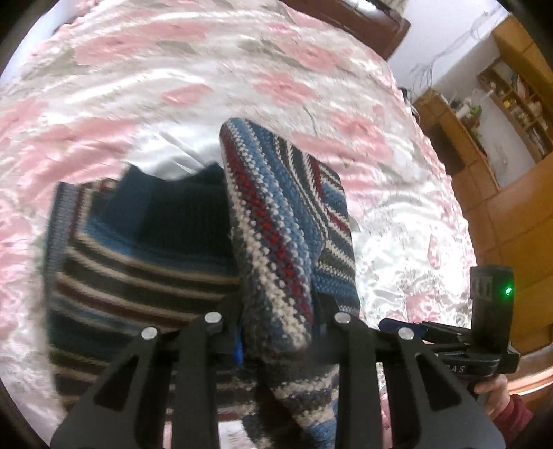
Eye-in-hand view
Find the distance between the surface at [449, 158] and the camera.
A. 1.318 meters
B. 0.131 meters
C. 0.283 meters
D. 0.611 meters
A. 1.318 meters
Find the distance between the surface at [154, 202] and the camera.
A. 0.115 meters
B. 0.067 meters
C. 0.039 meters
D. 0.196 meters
D. 0.196 meters
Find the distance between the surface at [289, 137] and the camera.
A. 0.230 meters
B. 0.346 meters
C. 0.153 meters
B. 0.346 meters
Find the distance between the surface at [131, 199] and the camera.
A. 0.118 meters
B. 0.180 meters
B. 0.180 meters
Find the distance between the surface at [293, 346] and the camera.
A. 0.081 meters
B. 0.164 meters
A. 0.081 meters
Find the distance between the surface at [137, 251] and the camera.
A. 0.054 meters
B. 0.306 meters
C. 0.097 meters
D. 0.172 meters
D. 0.172 meters
